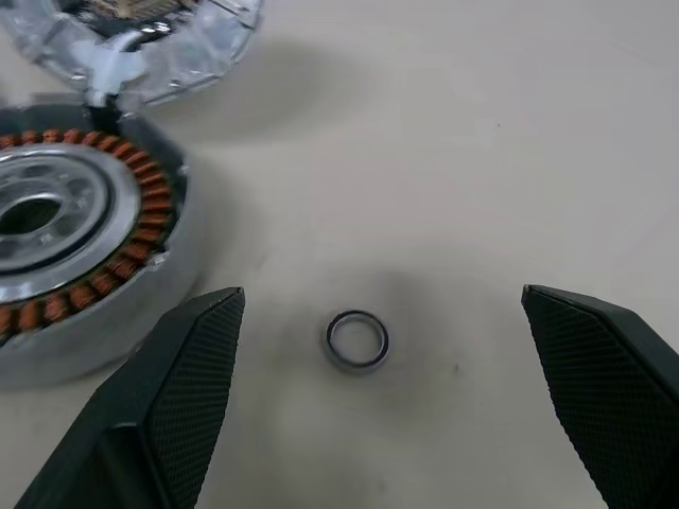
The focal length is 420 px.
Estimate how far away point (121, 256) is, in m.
0.114
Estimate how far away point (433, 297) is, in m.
0.140
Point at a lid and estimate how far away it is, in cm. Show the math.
Position in the image: (140, 52)
Edges: (24, 55), (241, 55)
Size in pixels = 241 - 24 = 217 px
True size ≈ 7.1 cm
Depth = focal length · true size / size in pixels = 420 · 7.1 / 217 = 13.7 cm
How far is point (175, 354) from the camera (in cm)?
6.6
